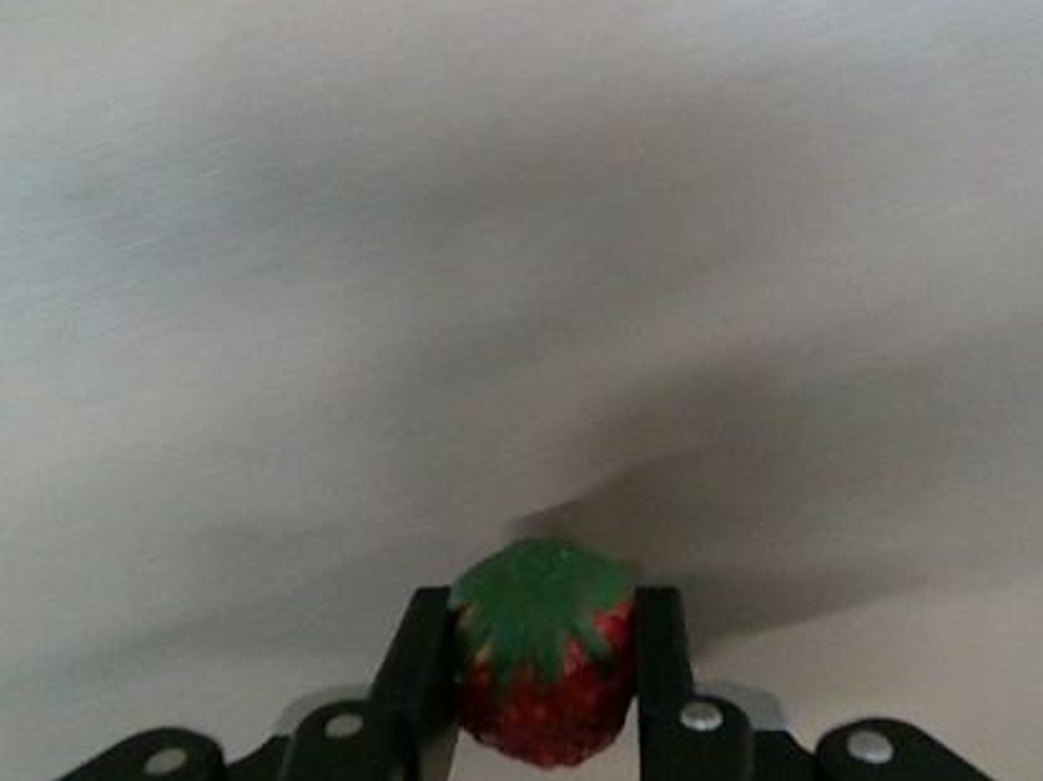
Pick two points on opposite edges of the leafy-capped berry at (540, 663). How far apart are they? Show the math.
True size ≈ 3.2 cm
Edge pixels: (538, 764), (544, 540)
Apparent size = √((544 − 538)² + (764 − 540)²) = 224 px
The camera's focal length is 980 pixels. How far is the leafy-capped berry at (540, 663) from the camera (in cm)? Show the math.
Distance = focal length × true size ÷ apparent size = 980 × 3.2 ÷ 224 = 14.0 cm
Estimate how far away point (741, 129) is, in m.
0.150
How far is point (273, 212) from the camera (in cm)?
16.1
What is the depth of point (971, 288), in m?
0.153
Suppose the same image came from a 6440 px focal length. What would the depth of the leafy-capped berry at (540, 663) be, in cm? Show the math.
Distance = focal length × true size ÷ apparent size = 6440 × 3.2 ÷ 224 = 92.0 cm
